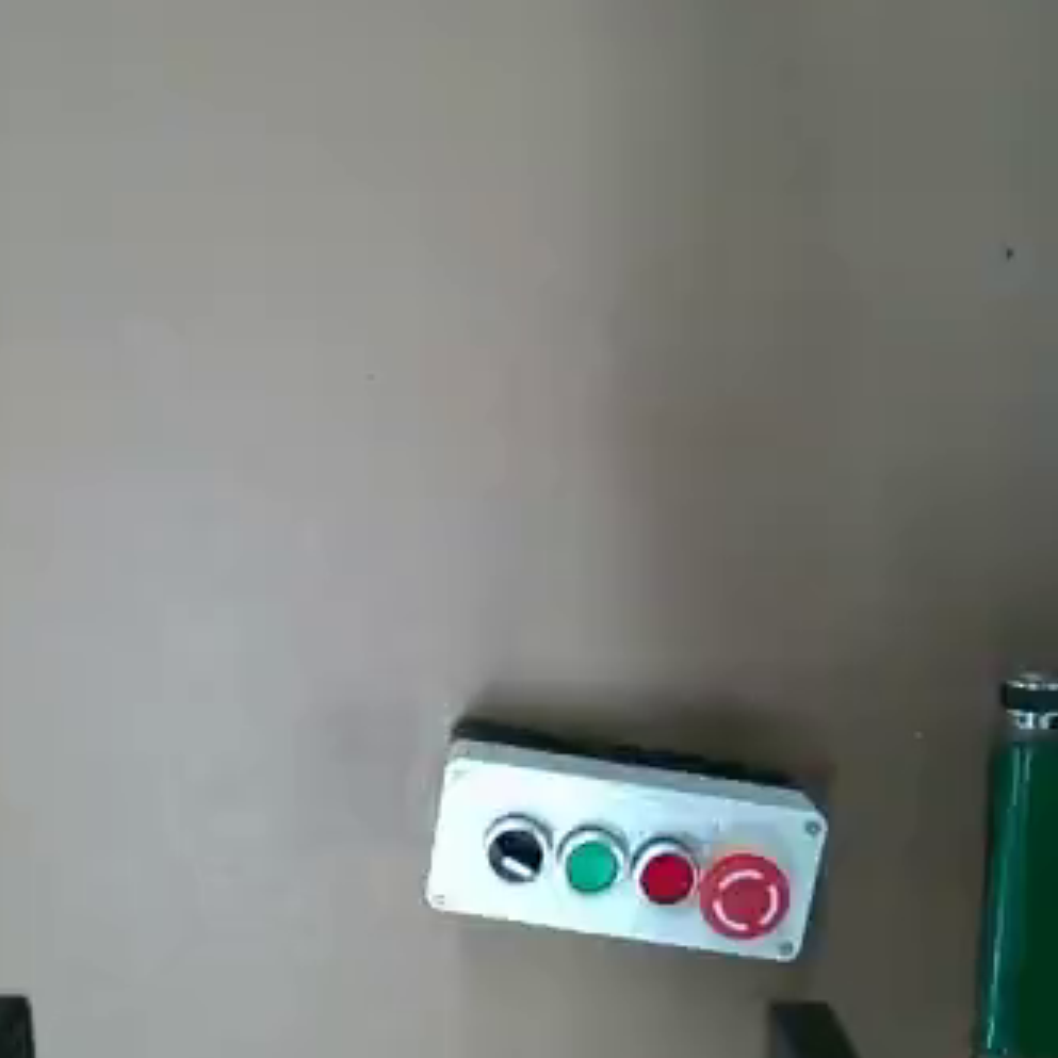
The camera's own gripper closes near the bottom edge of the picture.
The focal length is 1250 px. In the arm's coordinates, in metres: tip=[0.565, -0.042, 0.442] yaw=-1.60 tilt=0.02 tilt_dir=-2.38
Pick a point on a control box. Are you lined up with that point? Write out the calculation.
Control box: pixel (628, 864)
Going straight down, the gripper lands at: (457, 591)
Offset right in the image ≈ 0.074 m
Offset up in the image ≈ -0.112 m
Image right, in the arm's axes = (cos(yaw), sin(yaw)) = (cos(-1.60), sin(-1.60)) = (-0.029, -1.000)
Image up, in the arm's axes = (-sin(yaw), cos(yaw)) = (1.000, -0.029)
Move = offset right * image right + offset up * image up = 0.074 * (-0.029, -1.000) + (-0.112) * (1.000, -0.029) = (-0.114, -0.071) m
Goal = tip + move = (0.565, -0.042) + (-0.114, -0.071) = (0.451, -0.113) m
Length of the move = sqrt((-0.114)^2 + (-0.071)^2) = 0.134 m
Lined up (within 0.02 m)? 0.134 >= 0.02, so no
